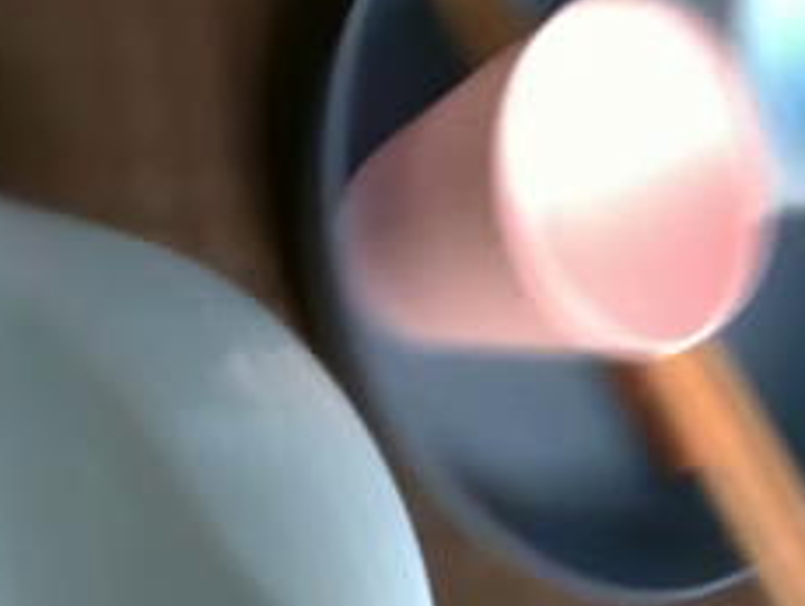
Pushed sideways the short way to the frame's border, which border does the pink-inside cup hit, right or left?
right
If this photo were cropped to just its right half, would most of the pink-inside cup survive the crop?
yes
